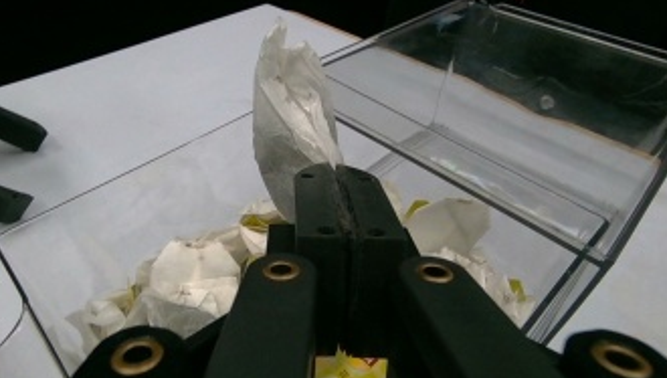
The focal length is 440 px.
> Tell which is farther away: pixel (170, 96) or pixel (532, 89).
pixel (170, 96)
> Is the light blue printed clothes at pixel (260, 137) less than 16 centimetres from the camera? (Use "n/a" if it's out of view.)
n/a
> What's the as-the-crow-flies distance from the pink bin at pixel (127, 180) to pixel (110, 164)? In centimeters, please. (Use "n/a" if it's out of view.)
n/a
